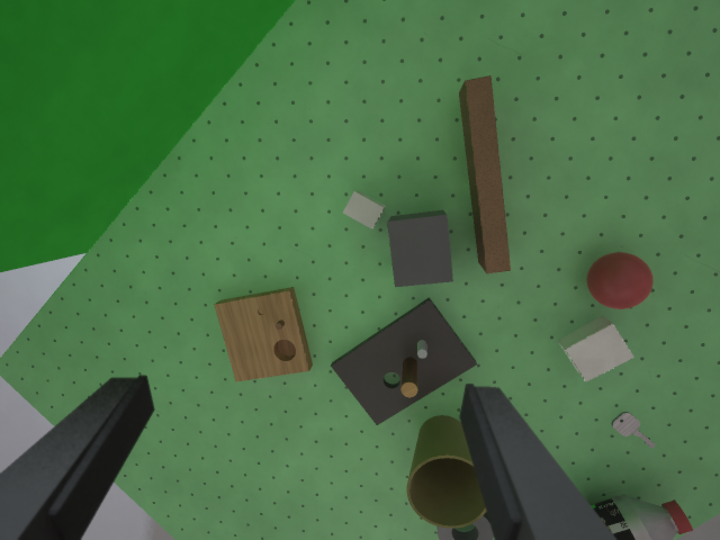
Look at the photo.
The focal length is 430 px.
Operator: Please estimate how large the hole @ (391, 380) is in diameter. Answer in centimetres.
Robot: about 2.0 centimetres
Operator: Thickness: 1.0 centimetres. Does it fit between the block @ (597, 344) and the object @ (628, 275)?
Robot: yes
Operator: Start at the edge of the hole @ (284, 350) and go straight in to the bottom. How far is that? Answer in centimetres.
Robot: about 1.5 centimetres
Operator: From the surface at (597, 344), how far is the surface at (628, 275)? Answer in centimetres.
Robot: about 8.5 centimetres
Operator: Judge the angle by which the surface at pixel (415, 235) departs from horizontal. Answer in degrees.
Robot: about 0°
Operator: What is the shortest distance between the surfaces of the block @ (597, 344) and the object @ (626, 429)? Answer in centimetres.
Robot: about 6.8 centimetres
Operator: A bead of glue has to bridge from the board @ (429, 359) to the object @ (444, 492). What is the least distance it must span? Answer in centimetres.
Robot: about 3.0 centimetres
